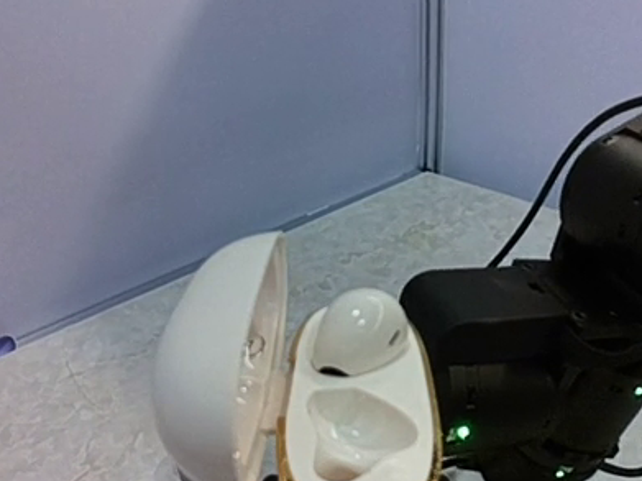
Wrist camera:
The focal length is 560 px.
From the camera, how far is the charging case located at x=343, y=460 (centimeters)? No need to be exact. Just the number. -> 7
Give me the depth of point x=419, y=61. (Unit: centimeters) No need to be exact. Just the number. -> 93
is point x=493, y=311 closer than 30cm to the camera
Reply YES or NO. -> YES
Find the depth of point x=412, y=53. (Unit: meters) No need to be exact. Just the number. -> 0.91
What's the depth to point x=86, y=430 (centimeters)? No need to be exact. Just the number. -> 45
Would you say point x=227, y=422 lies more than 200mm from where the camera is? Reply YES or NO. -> NO
